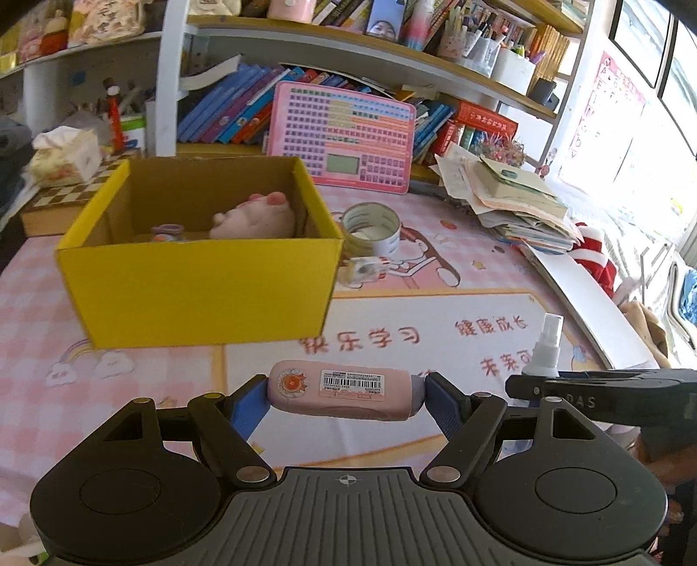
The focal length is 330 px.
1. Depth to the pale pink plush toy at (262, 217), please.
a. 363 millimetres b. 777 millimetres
a
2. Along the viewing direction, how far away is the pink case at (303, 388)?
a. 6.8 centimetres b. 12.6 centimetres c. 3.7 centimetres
b
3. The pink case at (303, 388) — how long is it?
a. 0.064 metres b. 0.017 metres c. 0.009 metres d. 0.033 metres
a
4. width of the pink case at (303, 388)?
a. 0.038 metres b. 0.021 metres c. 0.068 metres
b
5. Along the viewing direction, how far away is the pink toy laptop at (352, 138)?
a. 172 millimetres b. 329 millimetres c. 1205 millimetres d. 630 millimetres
d
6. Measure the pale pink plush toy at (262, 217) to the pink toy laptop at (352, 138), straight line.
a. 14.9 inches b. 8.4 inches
a
